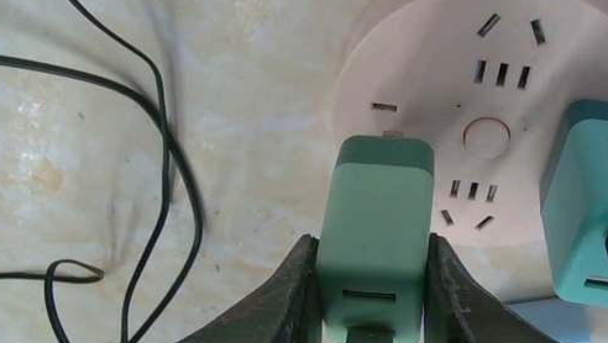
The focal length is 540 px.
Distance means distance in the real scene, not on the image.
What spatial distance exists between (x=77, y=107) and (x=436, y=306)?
0.589 feet

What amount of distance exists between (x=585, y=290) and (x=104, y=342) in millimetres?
312

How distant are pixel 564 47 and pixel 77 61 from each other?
17.6 cm

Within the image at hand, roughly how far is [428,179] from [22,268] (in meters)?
0.271

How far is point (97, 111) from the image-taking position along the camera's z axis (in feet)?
0.765

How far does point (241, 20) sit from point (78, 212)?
0.144 metres

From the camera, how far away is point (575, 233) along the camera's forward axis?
12.9 cm

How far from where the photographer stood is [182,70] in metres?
0.210

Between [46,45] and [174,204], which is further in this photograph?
[174,204]

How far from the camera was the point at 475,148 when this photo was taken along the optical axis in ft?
0.539

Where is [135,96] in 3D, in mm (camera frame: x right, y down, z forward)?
(-64, -29, 221)

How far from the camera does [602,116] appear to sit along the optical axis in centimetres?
13.8

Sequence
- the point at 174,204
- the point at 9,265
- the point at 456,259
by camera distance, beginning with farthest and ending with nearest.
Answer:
1. the point at 9,265
2. the point at 174,204
3. the point at 456,259

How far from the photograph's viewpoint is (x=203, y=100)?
0.217m

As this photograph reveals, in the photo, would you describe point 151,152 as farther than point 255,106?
Yes

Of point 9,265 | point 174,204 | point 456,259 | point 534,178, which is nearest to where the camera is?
point 456,259

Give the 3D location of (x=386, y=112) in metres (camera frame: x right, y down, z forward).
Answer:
(0.026, -0.018, 0.165)

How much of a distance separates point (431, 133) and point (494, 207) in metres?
0.038

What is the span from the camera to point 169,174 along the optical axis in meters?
0.248

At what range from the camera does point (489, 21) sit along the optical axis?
0.456 feet

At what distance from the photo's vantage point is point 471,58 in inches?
5.77

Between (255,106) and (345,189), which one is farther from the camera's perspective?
(255,106)

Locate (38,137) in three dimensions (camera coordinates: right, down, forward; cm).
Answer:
(-11.3, -1.5, 25.1)
